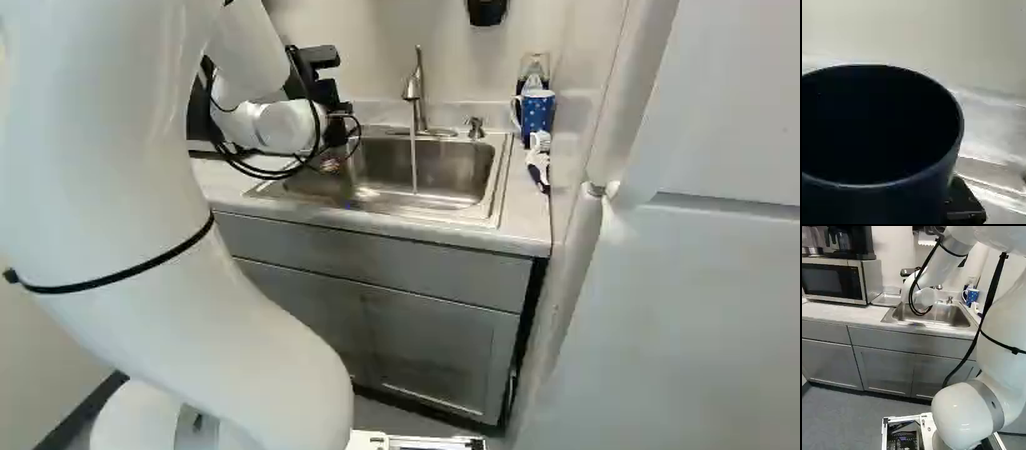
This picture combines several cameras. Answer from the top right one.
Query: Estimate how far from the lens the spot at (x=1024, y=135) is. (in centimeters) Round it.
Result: approximately 47 centimeters
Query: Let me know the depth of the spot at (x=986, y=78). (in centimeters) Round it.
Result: approximately 47 centimeters
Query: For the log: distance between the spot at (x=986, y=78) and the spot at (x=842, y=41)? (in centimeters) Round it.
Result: approximately 27 centimeters
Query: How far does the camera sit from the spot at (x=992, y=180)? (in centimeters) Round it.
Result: approximately 40 centimeters
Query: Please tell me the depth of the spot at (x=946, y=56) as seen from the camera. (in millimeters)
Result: approximately 463 millimeters
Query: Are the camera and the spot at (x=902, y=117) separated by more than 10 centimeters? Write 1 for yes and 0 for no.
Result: 1
